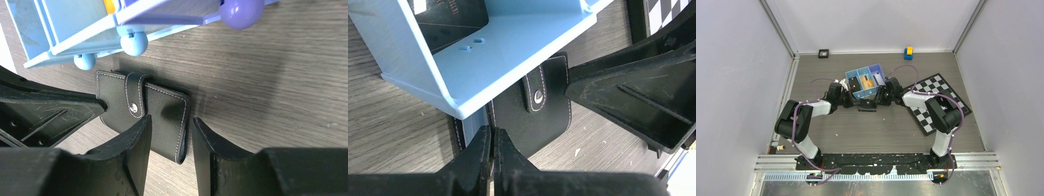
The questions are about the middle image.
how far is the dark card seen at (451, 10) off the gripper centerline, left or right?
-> left by 0.019 m
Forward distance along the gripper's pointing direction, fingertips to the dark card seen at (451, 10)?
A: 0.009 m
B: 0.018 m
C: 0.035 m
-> C
